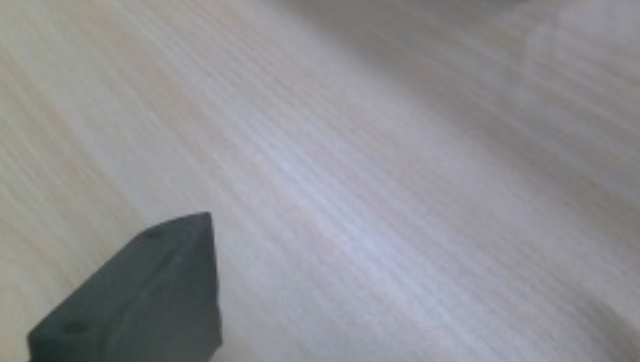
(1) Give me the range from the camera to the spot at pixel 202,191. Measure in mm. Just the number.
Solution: 145
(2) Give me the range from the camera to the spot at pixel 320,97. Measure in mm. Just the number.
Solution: 157
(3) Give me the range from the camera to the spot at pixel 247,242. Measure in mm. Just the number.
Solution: 134
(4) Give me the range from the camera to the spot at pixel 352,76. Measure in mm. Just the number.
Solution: 160
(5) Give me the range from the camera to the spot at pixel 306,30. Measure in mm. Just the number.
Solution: 174
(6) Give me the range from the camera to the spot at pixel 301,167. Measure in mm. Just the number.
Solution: 144
